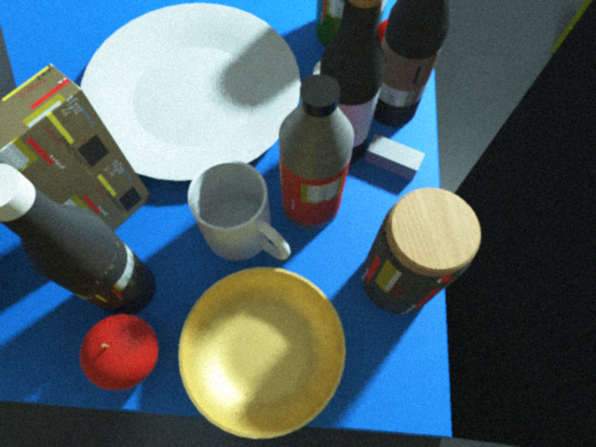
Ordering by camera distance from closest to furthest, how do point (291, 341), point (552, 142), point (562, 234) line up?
1. point (291, 341)
2. point (562, 234)
3. point (552, 142)

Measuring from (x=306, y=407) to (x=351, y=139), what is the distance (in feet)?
0.80

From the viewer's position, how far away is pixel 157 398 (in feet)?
1.44

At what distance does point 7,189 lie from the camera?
10.48 inches

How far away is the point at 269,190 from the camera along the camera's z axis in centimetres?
52.5

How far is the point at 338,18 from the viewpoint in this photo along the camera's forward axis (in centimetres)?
54.6

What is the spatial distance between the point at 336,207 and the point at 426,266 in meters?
0.16

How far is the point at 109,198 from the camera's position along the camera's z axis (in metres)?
0.46

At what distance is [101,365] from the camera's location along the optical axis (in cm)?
39.2

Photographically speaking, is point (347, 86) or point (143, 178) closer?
point (347, 86)

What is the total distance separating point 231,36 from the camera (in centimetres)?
60.0

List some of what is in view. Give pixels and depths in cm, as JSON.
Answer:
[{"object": "bowl", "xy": [262, 352], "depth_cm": 45.2}, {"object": "block", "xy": [394, 156], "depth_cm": 51.6}, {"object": "mug", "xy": [232, 206], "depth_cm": 51.3}, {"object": "box", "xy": [67, 148], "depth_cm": 37.4}]

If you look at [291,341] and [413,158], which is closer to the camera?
[291,341]

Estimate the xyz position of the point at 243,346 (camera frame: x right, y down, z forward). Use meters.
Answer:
(-0.054, 0.122, 0.454)

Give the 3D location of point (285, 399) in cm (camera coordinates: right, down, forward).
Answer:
(-1.2, 16.6, 43.1)

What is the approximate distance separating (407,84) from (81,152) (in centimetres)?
32.8

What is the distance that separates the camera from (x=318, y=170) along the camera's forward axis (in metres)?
0.38

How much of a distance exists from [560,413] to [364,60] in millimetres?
594
